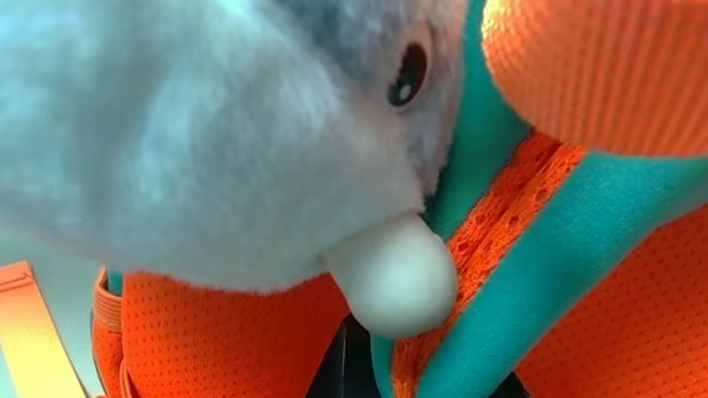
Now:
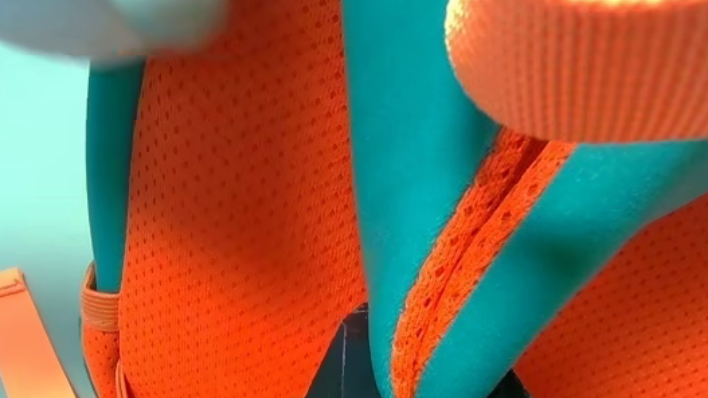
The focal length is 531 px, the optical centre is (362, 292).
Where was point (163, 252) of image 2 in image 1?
hidden
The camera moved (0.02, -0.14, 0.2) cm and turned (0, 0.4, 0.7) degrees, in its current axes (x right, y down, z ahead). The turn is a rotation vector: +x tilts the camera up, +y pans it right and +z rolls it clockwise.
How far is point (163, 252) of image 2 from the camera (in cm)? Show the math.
Match in image 1: hidden, so can't triangulate
Depth by eye: about 13.0 cm
